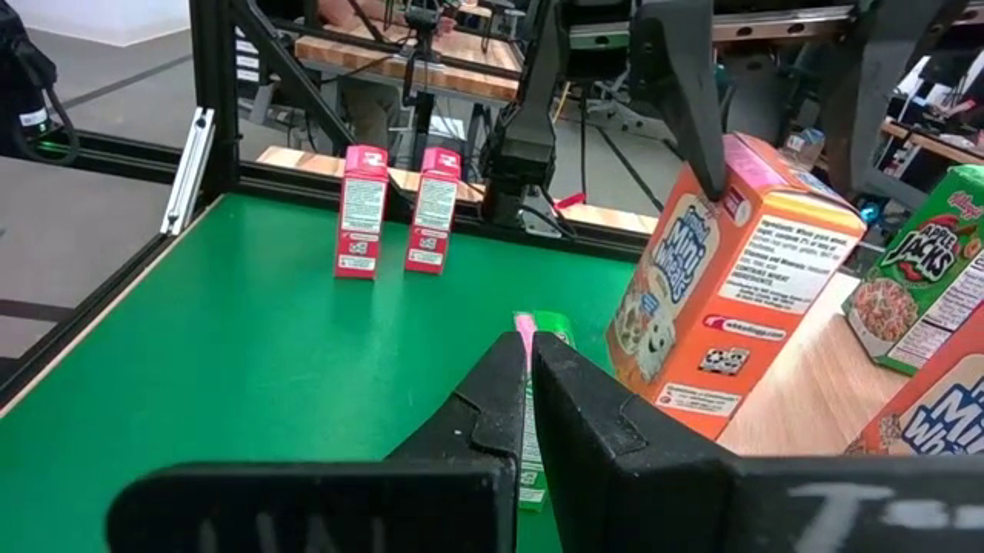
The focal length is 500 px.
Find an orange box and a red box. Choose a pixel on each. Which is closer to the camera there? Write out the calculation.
Orange box: at (743, 255), depth ≈ 17.1 cm
Red box: at (366, 160), depth ≈ 49.1 cm
Comparison: 17.1 < 49.1
Answer: orange box
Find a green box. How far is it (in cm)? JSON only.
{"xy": [917, 297], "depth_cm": 30.9}
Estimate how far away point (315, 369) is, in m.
0.416
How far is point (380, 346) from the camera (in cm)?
45.5
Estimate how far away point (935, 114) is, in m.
2.989
